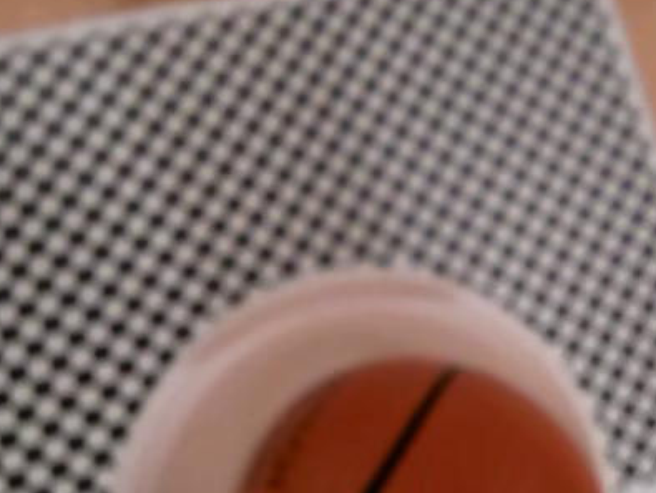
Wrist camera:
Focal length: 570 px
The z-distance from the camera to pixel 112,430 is 0.19 m.
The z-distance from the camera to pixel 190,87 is 0.20 m.
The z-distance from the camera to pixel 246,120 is 0.20 m.
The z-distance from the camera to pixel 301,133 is 0.20 m.
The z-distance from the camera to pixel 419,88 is 0.20 m.
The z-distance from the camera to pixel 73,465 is 0.19 m.
